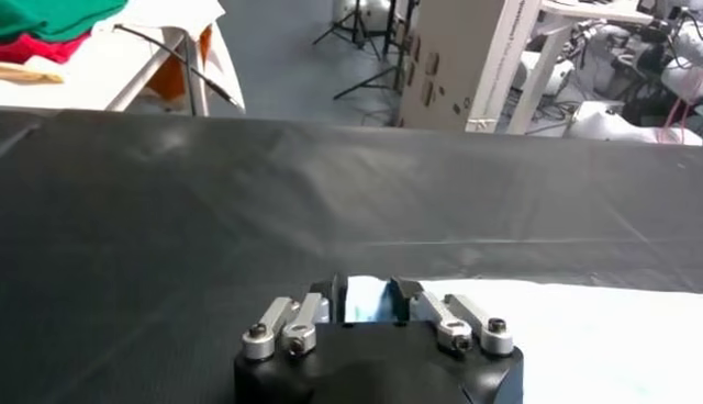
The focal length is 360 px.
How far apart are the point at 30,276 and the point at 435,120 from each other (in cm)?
139.7

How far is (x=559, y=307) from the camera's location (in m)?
0.234

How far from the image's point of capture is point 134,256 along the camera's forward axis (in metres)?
0.229

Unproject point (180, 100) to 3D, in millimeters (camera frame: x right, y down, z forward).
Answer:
(-434, -260, 911)

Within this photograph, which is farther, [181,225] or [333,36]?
[333,36]

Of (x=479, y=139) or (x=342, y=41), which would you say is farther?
(x=342, y=41)

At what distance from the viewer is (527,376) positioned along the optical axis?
198mm

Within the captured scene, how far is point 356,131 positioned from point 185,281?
22.3cm

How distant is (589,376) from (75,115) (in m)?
0.455

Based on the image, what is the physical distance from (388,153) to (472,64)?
0.944 m

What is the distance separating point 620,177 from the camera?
0.368 meters

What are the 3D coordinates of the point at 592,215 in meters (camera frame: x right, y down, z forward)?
(0.212, 0.011, 0.315)

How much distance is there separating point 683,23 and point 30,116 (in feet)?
5.977

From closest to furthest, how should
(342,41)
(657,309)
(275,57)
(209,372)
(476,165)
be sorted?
1. (209,372)
2. (657,309)
3. (476,165)
4. (275,57)
5. (342,41)

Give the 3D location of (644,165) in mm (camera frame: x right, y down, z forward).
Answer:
(321, -42, 392)

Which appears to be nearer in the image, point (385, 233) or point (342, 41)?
point (385, 233)

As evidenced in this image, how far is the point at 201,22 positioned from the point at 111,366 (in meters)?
0.661

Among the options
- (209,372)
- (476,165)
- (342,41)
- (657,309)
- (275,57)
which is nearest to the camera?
(209,372)

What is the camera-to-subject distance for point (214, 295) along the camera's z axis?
0.707ft

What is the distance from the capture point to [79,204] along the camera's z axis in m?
0.256

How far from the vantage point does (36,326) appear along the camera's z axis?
7.47 inches

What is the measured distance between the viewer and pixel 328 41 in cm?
303.9

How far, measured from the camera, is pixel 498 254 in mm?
268
